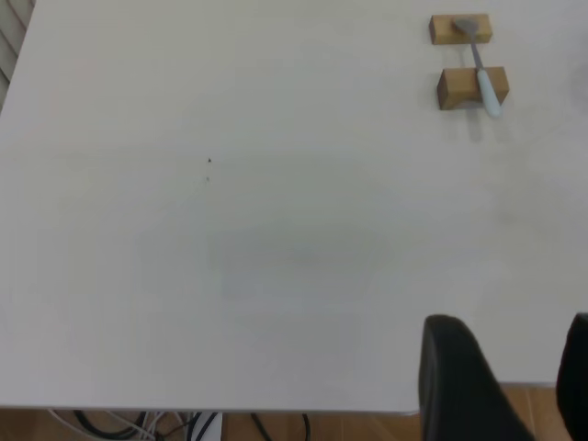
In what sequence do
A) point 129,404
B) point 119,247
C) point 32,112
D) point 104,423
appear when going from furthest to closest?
1. point 104,423
2. point 32,112
3. point 119,247
4. point 129,404

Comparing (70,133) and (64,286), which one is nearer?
(64,286)

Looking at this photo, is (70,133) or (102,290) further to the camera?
(70,133)

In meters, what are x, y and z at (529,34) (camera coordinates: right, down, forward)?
(0.248, -0.209, 0.614)

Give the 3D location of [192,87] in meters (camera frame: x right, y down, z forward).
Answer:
(-0.111, -0.144, 0.583)

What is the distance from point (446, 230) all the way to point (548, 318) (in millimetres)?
111

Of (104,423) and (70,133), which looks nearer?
(70,133)

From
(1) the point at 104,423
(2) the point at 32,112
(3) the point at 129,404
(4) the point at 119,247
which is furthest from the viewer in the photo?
(1) the point at 104,423

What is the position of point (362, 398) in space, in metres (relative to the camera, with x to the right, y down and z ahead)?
(0.050, 0.136, 0.450)

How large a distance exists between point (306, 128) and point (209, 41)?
153 millimetres

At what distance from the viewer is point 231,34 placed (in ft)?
2.02

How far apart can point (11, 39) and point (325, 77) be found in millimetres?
361

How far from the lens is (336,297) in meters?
0.49

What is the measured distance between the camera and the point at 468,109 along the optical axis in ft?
1.87

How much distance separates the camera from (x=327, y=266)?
498 millimetres

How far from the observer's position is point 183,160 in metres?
0.55

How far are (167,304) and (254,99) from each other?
228 millimetres

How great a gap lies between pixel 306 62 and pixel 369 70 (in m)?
0.07

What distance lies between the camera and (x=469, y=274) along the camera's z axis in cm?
49.4

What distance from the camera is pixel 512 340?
0.47 meters

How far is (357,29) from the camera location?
61.7 centimetres

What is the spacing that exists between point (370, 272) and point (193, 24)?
1.120 feet

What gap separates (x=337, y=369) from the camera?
0.46 metres
